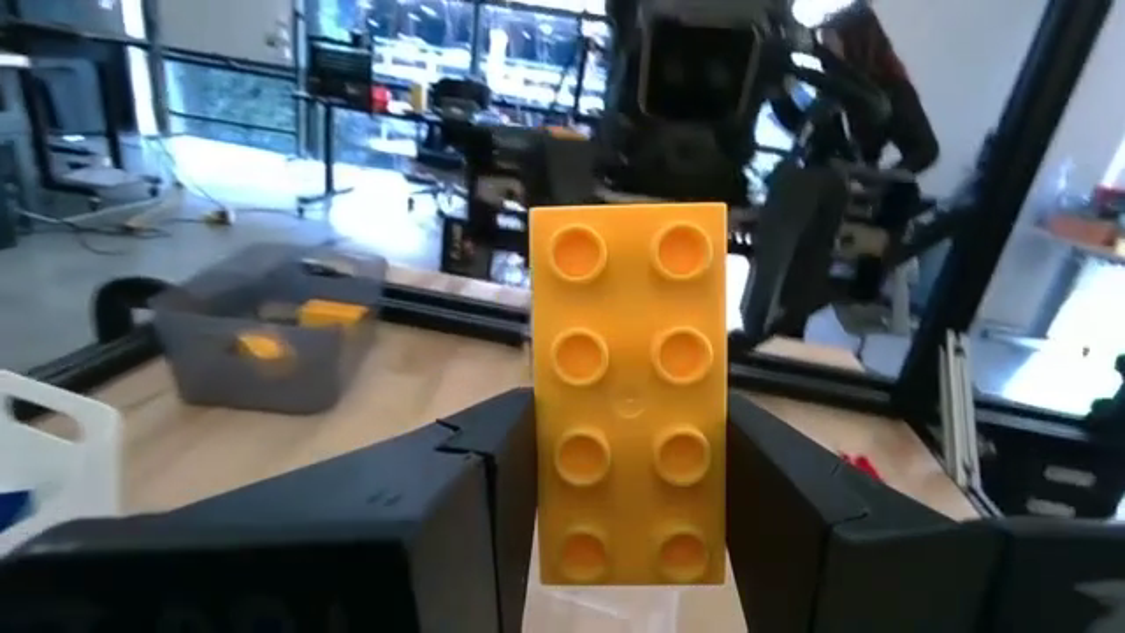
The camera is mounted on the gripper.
will need to grip the yellow block seen at x=630, y=257, how wide is it
Measure in mm. Format: JSON
Answer: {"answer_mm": 32}
Before I go further, how long is the yellow block seen at x=630, y=257? Measure in mm. Format: JSON
Answer: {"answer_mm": 65}
